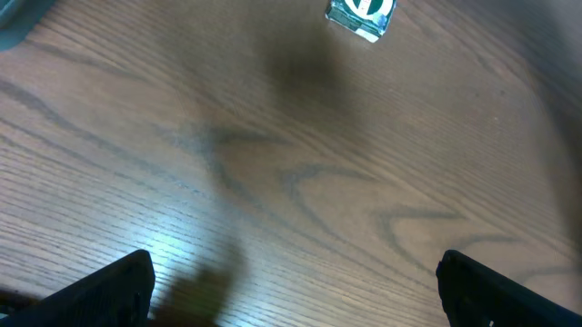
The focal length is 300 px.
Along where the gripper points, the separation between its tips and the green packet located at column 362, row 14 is 25.5 cm.
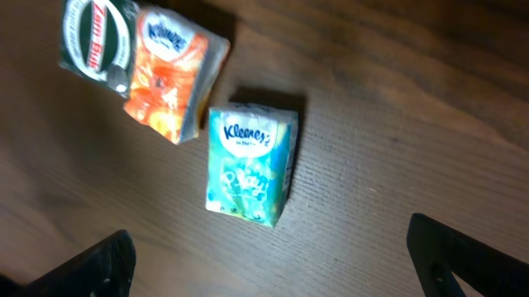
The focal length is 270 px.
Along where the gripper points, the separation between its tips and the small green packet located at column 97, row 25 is 11.8 cm.
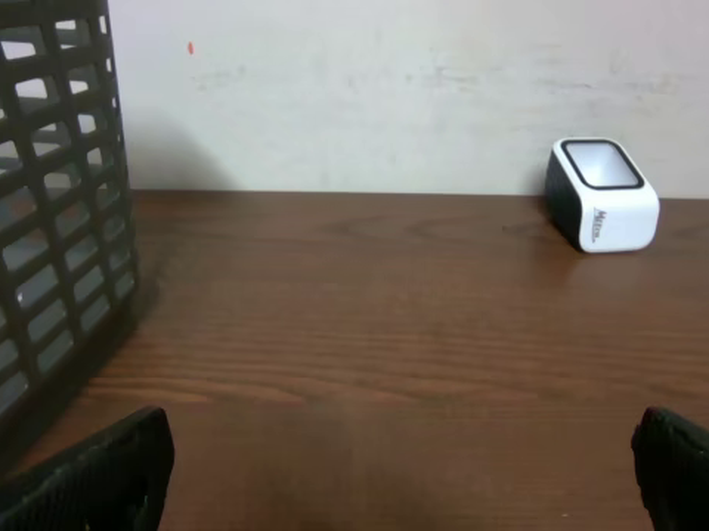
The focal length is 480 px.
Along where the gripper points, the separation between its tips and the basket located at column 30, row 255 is 16.8 cm.
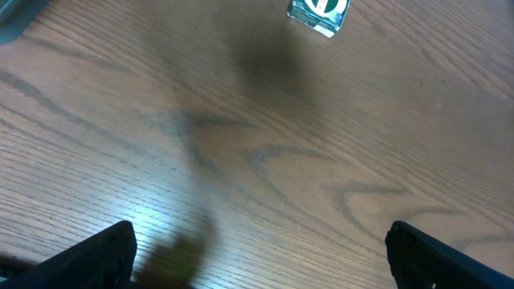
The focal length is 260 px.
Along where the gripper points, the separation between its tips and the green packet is 25.5 cm.
